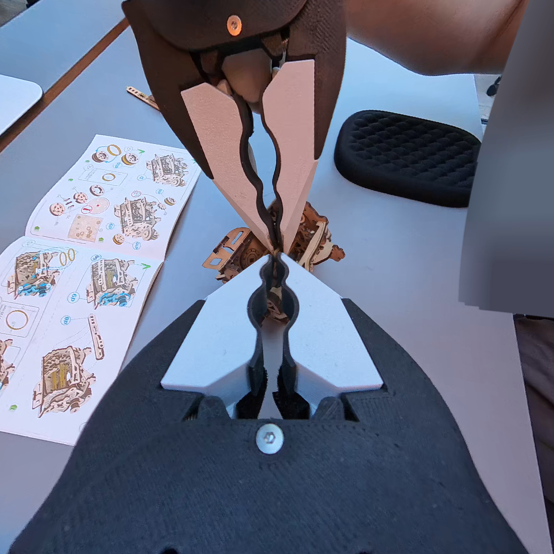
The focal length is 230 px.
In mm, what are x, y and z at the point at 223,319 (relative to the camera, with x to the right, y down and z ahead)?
(-20, 16, 87)

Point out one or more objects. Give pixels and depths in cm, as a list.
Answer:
- wooden model (312, 239): 17.0 cm
- instruction booklet (90, 254): 22.5 cm
- grey table (404, 299): 22.6 cm

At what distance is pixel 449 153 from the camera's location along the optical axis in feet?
0.928

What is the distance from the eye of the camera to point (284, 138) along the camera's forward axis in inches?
4.68

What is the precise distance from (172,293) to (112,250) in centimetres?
7.8

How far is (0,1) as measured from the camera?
6.176 ft

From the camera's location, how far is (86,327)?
199mm

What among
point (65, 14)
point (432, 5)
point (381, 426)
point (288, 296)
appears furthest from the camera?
point (65, 14)

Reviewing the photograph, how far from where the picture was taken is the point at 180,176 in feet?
0.886

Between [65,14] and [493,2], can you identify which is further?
[65,14]

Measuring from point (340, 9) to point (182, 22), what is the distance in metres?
0.064

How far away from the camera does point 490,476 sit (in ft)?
0.570

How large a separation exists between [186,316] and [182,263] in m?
0.156

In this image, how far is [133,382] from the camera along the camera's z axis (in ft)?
0.215

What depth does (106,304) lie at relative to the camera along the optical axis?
0.206 meters

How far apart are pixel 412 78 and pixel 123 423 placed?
1.769 ft

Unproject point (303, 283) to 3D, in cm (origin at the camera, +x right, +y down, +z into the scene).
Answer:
(1.2, 0.3, 10.5)

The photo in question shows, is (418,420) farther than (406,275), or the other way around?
(406,275)
